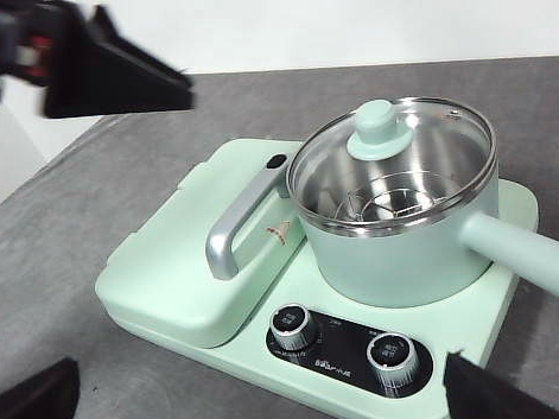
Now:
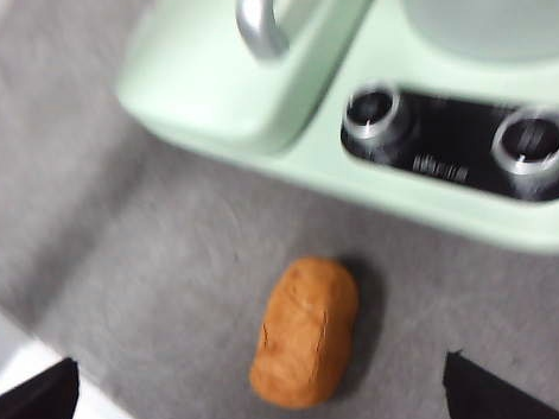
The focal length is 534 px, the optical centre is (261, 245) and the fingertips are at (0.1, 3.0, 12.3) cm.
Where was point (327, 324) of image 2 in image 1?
out of view
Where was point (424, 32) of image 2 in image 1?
[329, 276]
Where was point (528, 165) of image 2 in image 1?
[389, 369]
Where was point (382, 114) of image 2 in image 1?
[296, 326]
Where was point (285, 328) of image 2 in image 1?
out of view
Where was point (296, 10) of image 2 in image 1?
[246, 249]
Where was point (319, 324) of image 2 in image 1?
out of view
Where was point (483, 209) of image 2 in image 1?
[359, 399]
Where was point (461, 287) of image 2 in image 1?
out of view
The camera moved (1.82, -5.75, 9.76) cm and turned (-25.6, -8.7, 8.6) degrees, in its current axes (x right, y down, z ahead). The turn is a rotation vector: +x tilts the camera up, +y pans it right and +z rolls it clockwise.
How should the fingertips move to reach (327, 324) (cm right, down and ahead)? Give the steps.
In image 1: out of view, so can't triangulate
Estimated depth: about 30.2 cm
Right of the camera = (x - centre x) * depth / focal length = (327 - 261) * 30.2 / 534 = 3.7 cm
Down from the camera = (y - centre y) * depth / focal length = (324 - 245) * 30.2 / 534 = 4.5 cm
From the fingertips = (right, down, depth) - fingertips = (3.7, 4.5, 30.2) - (0.1, 3.0, 12.3) = (3.6, 1.5, 17.9) cm
Between the fingers? no
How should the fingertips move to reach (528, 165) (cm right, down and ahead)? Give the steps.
In image 1: (389, 369)
Lens distortion: small
Corrected for the turn = (389, 369) rotated by (25.6, 8.7, -8.6) degrees = (480, 98)
Shift in y = 98 - 165 = -67 px
Pixels from centre = 98 - 245 = -147 px
Depth = (focal length * move down - pixels from centre * move ahead) / shift = (534 * (-5.75) - (-147) * 9.76) / (-67) = (-3070.5 - (-1434.72)) / (-67) = -1635.78 / (-67) = 24.4 cm
Right of the camera = (x - centre x) * depth / focal length = (528 - 261) * 24.4 / 534 = 12.2 cm
Down from the camera = (y - centre y) * depth / focal length = (165 - 245) * 24.4 / 534 = -3.7 cm
From the fingertips = (right, down, depth) - fingertips = (12.2, -3.7, 24.4) - (0.1, 3.0, 12.3) = (12.1, -6.7, 12.1) cm
Between the fingers? no
